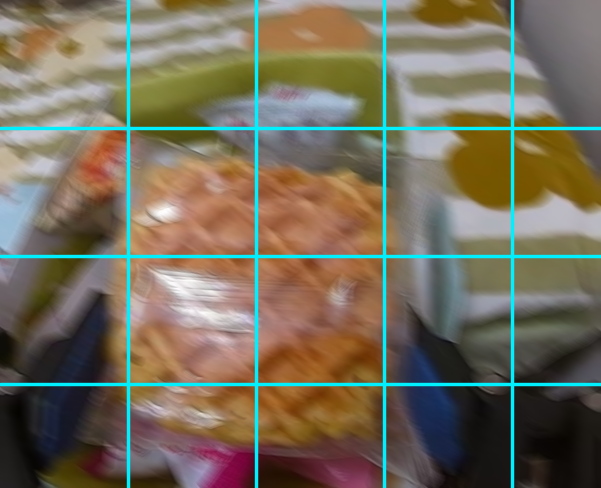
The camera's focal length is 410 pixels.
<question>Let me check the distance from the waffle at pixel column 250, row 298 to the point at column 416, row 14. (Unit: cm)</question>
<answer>Close to 98.1 centimeters.</answer>
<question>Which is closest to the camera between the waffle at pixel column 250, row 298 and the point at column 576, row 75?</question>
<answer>The waffle at pixel column 250, row 298 sits closer.</answer>
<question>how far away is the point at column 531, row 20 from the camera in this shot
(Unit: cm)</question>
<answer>I'd estimate 92.2 centimeters.</answer>
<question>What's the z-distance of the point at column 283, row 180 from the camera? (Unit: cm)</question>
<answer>I'd say 10.7 centimeters.</answer>
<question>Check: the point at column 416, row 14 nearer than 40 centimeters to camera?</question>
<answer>no</answer>
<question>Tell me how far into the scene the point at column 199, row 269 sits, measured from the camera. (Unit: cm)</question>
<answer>Roughly 9.5 centimeters from the viewpoint.</answer>
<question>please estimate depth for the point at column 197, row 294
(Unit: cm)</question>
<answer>About 9.2 centimeters.</answer>
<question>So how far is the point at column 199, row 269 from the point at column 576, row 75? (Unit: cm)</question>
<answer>They're about 102.7 centimeters apart.</answer>
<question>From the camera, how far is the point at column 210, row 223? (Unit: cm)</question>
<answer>Its depth is about 10.0 centimeters.</answer>
